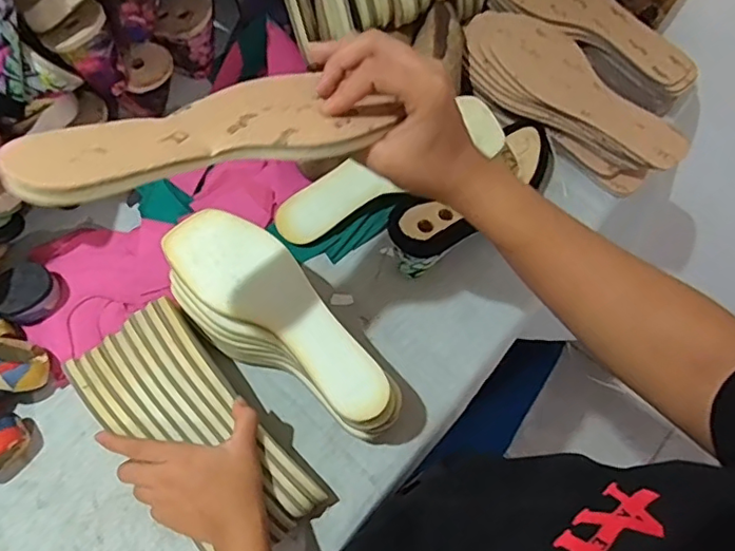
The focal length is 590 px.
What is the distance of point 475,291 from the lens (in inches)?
24.72

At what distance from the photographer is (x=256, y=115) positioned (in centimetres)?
36.2

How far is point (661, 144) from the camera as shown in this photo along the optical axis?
641 millimetres

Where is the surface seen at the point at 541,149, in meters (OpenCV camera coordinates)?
(0.185, -0.132, 0.665)

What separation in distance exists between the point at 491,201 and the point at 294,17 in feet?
1.239

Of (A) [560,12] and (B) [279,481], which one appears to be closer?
(B) [279,481]

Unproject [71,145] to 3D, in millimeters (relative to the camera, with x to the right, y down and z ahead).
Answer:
(-155, -66, 303)

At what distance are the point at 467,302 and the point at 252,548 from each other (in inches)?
12.97

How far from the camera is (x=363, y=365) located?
0.486 m

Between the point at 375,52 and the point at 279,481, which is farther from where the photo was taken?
the point at 279,481

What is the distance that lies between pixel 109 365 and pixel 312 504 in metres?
0.218

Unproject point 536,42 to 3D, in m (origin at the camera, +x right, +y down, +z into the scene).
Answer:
(0.182, -0.251, 0.689)

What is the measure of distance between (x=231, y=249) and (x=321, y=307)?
0.097 meters

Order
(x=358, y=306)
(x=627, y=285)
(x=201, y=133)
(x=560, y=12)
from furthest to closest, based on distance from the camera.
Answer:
(x=560, y=12) → (x=358, y=306) → (x=627, y=285) → (x=201, y=133)

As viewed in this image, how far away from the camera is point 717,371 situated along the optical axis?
0.348m

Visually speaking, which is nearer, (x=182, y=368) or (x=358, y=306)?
(x=182, y=368)

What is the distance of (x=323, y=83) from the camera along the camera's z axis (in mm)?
384

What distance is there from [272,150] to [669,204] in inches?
29.47

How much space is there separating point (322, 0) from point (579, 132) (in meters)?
0.310

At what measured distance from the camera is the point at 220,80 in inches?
28.37

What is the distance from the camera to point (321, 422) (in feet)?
1.854

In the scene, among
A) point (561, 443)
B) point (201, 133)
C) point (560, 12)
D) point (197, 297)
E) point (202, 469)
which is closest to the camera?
point (201, 133)

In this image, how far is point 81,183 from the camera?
285 millimetres
